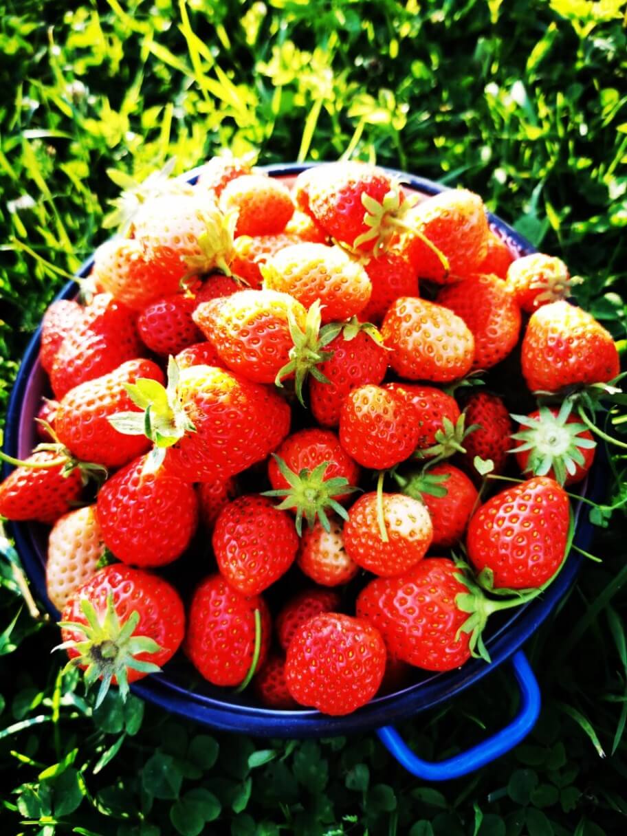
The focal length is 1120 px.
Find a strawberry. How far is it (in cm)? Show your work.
Pixel: (121, 627)
Opposite edges: (68, 667), (168, 584)
Apparent span = sqrt((168 - 68)^2 + (667 - 584)^2) = 130 px
Physical span: about 3.2 cm
Depth = focal length * physical span / apparent span = 1120 * 3.2 / 130 = 27.6 cm
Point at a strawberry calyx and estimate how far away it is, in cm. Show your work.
Pixel: (108, 648)
Opposite edges: (80, 602), (142, 672)
Apparent span = sqrt((142 - 80)^2 + (672 - 602)^2) = 94 px
Physical span: about 2.2 cm
Depth = focal length * physical span / apparent span = 1120 * 2.2 / 94 = 26.2 cm
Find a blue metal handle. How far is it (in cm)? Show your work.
Pixel: (480, 749)
Opposite edges: (407, 769), (539, 700)
Apparent span = sqrt((539 - 407)^2 + (769 - 700)^2) = 149 px
Physical span: about 3.6 cm
Depth = focal length * physical span / apparent span = 1120 * 3.6 / 149 = 27.1 cm
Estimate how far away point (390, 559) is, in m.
0.273
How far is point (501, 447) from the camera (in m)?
0.296
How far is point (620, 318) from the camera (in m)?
0.358
